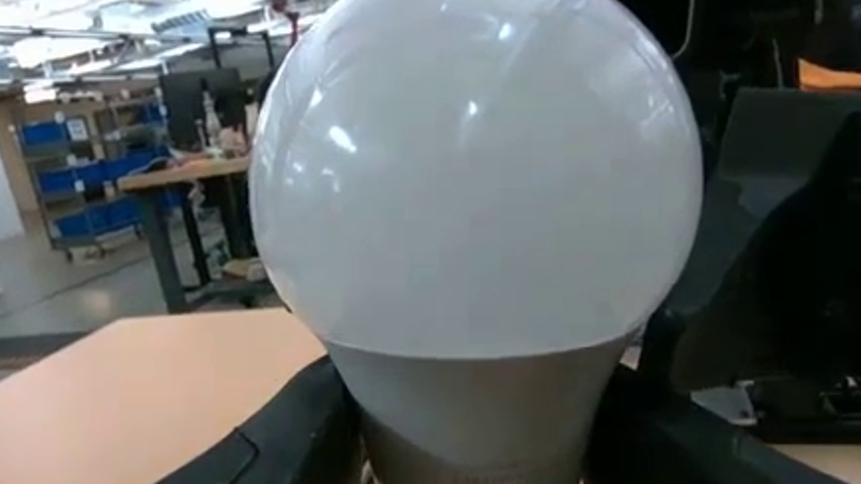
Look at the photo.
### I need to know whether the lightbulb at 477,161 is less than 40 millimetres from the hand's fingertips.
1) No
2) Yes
1

